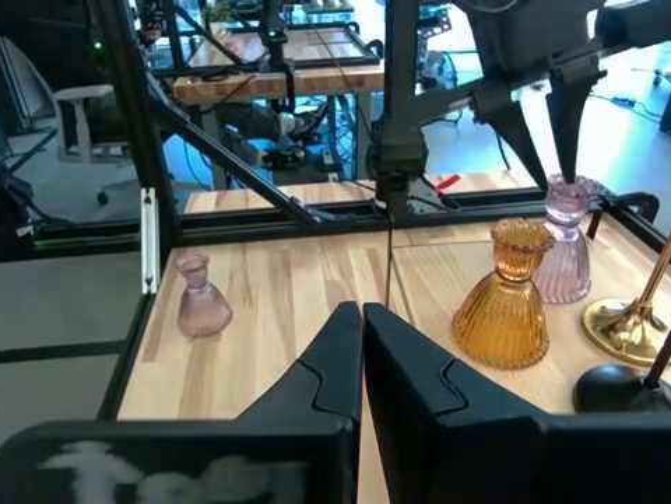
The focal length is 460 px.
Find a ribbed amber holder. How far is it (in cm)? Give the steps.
Pixel: (501, 336)
Edges: (497, 367), (507, 219)
Apparent size = √((507 - 497)² + (367 - 219)²) = 148 px
Actual size ≈ 10.4 cm
Distance from the camera = focal length × actual size / apparent size = 460 × 10.4 / 148 = 32.3 cm
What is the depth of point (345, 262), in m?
0.671
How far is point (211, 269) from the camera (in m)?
0.671
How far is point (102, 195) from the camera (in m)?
2.677
